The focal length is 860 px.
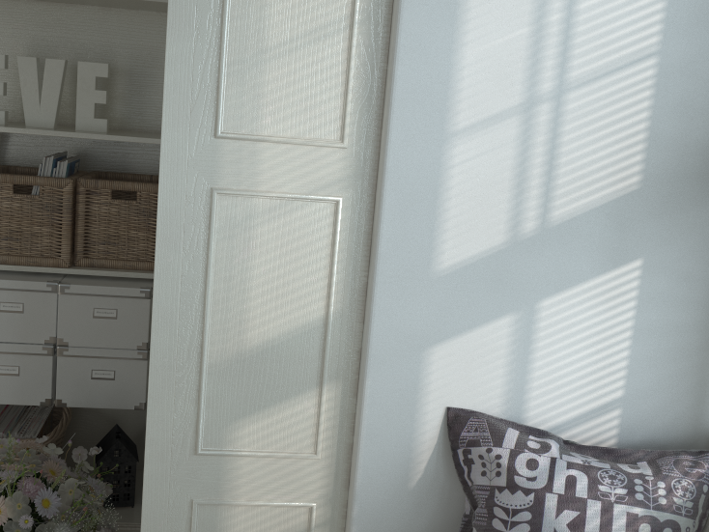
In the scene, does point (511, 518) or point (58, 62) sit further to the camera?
point (58, 62)

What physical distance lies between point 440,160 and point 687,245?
1.69ft

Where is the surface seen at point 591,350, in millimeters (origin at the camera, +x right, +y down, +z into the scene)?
(460, 164, 1682)

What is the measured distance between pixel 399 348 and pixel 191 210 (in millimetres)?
465

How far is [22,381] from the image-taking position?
2524 millimetres

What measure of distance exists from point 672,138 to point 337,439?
859mm

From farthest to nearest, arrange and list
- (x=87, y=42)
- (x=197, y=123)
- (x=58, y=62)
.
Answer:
(x=87, y=42) > (x=58, y=62) > (x=197, y=123)

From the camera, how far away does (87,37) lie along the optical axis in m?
2.73

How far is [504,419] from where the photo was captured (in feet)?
5.46

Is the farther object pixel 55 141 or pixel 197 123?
pixel 55 141

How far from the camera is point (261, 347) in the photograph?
1.63 meters

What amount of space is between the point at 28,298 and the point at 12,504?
0.67 meters

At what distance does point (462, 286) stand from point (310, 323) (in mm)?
296

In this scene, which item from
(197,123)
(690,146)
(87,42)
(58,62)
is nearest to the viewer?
(197,123)

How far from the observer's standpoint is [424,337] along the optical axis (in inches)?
64.2

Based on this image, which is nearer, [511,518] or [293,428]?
[511,518]

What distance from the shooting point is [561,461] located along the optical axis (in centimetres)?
159

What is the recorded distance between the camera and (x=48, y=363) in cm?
252

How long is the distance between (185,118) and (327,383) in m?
0.57

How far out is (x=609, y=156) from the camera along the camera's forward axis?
5.28 ft

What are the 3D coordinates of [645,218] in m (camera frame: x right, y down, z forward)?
(0.55, -0.09, 1.64)

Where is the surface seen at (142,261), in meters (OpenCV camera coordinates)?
(-0.65, -0.01, 2.62)

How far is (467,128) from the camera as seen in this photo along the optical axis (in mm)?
1563
